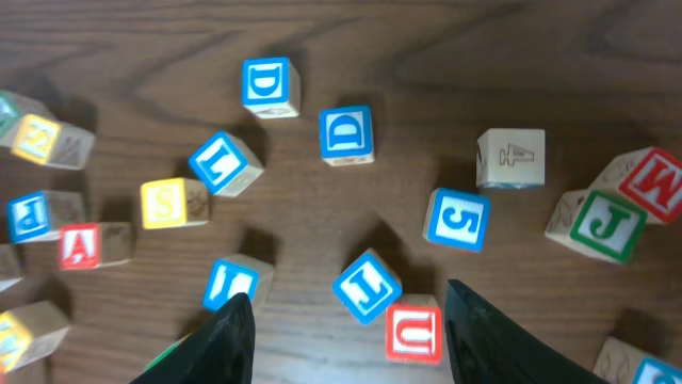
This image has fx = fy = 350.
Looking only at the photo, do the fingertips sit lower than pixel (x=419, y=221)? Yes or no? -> Yes.
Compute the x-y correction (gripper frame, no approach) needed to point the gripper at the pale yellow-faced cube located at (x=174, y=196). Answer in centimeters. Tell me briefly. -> Go 10.5cm left and 2.4cm down.
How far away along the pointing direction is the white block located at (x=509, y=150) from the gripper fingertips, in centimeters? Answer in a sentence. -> For the fingertips to be even with the white block located at (x=509, y=150), the arm must advance 11.1cm.
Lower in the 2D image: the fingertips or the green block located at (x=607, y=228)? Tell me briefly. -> The fingertips are lower in the 2D image.
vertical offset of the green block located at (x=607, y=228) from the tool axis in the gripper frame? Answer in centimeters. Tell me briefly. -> It's 2.2cm down in the gripper's frame.
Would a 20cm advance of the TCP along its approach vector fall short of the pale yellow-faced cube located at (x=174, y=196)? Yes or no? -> No
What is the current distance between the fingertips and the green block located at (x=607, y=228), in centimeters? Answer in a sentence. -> The Euclidean distance from the gripper fingertips to the green block located at (x=607, y=228) is 16.7cm.
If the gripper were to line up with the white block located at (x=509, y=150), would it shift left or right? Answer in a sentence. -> Relative to the gripper, the white block located at (x=509, y=150) is on the right.
